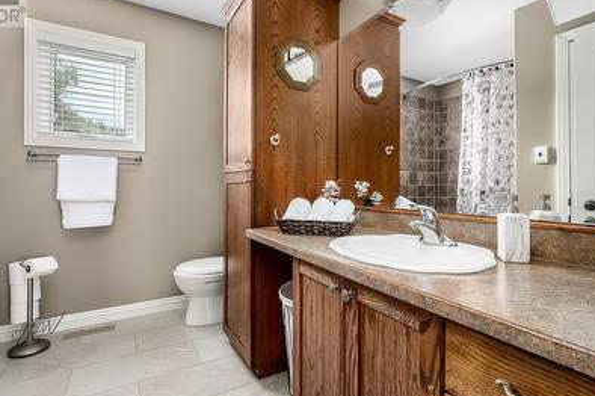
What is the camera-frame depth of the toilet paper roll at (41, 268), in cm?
210.7
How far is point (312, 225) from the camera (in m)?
1.514
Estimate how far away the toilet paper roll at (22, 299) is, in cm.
208.6
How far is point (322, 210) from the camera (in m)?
1.596
